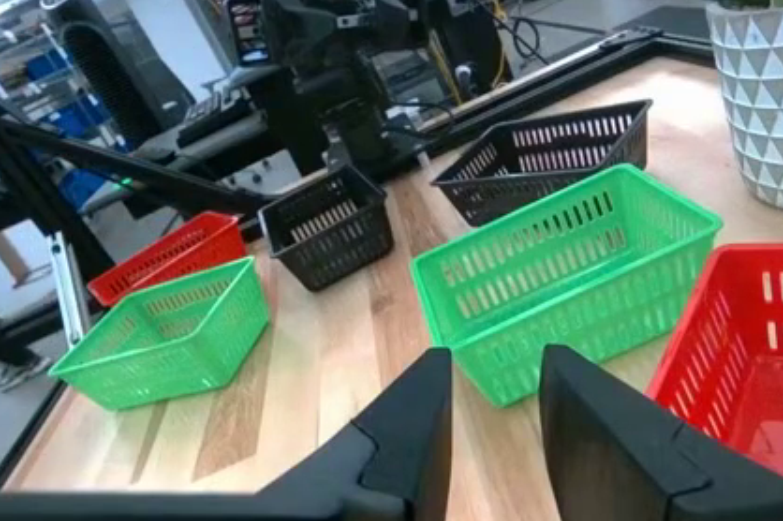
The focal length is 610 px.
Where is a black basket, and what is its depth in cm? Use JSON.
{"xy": [534, 154], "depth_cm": 58.1}
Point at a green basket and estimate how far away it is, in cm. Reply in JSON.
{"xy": [585, 240], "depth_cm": 41.7}
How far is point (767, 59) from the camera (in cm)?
33.0
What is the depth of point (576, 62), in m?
0.846
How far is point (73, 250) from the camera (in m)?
0.725
